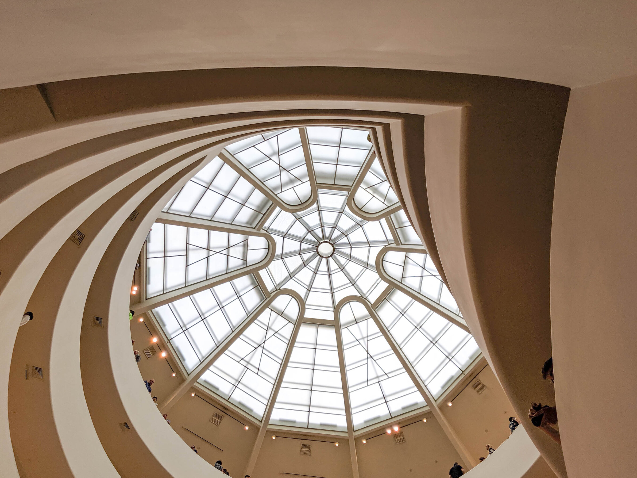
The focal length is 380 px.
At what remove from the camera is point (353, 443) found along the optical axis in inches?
782

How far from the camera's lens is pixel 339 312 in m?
21.8

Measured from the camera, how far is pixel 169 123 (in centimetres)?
564

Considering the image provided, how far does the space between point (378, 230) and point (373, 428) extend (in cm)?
1059

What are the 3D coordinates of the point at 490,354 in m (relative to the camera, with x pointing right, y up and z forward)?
(2.89, -1.93, 6.46)

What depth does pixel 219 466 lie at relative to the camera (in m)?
17.0

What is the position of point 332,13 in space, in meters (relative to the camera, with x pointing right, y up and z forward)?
(0.09, 1.45, 2.47)

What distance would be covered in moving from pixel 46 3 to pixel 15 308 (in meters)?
8.03

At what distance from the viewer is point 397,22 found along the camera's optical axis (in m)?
2.51

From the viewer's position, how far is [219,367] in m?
20.5

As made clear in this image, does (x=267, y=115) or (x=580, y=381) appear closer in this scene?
(x=580, y=381)

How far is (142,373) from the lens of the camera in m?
18.0

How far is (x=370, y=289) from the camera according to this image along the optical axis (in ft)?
71.7

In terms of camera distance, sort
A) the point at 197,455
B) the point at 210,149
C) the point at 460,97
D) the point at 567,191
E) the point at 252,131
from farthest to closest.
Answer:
the point at 197,455 > the point at 210,149 > the point at 252,131 > the point at 460,97 > the point at 567,191

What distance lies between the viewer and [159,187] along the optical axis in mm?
12101

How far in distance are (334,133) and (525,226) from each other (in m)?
12.4

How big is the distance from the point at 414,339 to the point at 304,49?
65.4 ft

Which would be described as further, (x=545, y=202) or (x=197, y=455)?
(x=197, y=455)

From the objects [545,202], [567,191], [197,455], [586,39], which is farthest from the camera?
[197,455]

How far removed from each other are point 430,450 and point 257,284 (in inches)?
483

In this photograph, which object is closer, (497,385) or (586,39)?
(586,39)

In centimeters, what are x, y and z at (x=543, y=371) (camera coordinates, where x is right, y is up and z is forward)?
(294, -173, 503)

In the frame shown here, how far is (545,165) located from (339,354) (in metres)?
17.5
